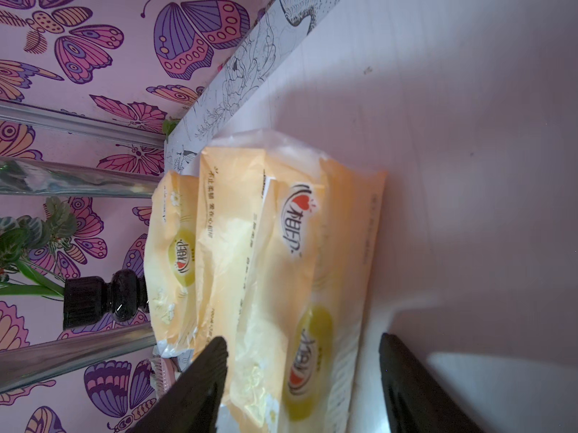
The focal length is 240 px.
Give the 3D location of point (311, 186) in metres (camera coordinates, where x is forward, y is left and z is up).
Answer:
(0.081, -0.008, 0.009)

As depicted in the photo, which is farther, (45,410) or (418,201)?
(45,410)

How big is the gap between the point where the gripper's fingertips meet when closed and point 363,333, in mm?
30

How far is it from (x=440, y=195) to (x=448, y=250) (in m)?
0.018

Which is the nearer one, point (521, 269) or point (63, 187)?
point (521, 269)

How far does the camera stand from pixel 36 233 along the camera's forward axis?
50.7 cm

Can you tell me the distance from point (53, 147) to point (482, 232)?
2.737 feet

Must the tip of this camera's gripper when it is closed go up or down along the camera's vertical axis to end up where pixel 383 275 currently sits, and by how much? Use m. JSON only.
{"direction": "up", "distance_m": 0.026}

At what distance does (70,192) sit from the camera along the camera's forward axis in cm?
27.2

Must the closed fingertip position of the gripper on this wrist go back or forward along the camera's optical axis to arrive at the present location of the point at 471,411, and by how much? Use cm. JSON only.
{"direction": "back", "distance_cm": 2.0}

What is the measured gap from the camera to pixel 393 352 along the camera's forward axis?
8.4 centimetres

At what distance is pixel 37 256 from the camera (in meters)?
0.581

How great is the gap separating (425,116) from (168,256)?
0.180 meters

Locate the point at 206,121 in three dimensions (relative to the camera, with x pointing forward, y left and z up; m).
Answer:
(0.443, 0.146, 0.158)

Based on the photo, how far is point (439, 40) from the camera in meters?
0.083

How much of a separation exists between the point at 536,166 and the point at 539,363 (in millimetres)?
51

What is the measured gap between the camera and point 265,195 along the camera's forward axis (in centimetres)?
10.0

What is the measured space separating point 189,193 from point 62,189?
7.01 inches

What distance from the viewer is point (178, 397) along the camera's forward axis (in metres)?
0.069

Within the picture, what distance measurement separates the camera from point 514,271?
2.67 inches

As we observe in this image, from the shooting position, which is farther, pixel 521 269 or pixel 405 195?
pixel 405 195

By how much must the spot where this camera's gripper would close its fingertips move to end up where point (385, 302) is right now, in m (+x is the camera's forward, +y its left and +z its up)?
(0.004, -0.034, 0.015)

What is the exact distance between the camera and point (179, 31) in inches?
14.92

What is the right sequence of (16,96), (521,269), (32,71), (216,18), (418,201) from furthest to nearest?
(16,96) > (32,71) > (216,18) > (418,201) > (521,269)

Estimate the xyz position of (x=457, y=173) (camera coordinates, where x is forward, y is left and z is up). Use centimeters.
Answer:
(7.9, -5.8, 1.4)

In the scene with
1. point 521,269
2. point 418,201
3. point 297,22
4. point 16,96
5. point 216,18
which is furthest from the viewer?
point 16,96

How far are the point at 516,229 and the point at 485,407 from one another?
53mm
